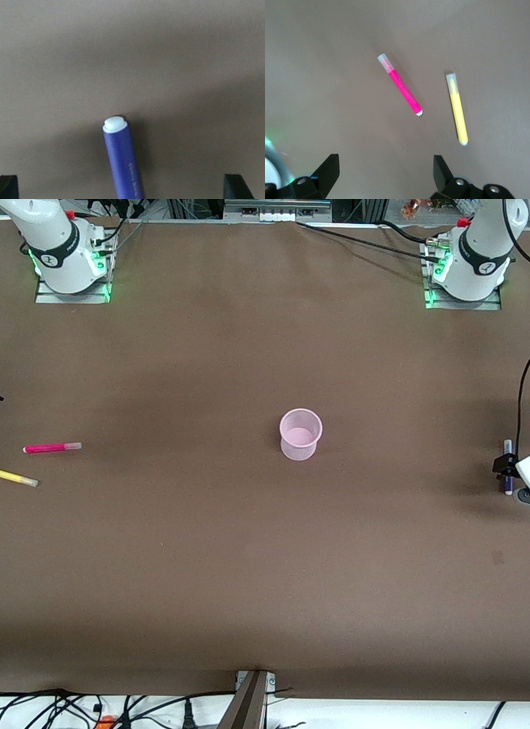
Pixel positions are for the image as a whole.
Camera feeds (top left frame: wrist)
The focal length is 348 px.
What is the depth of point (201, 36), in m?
0.201
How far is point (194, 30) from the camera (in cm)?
20.0
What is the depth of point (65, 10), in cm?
20.0
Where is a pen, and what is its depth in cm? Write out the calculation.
Position in the image: (129, 190)
Edges: (116, 193), (141, 187)
Size in the image = sqrt((141 - 116)^2 + (193 - 187)^2) = 26 px
Physical size ≈ 1.6 cm
Distance from the camera = focal length * physical size / size in the image = 348 * 1.6 / 26 = 21.4 cm
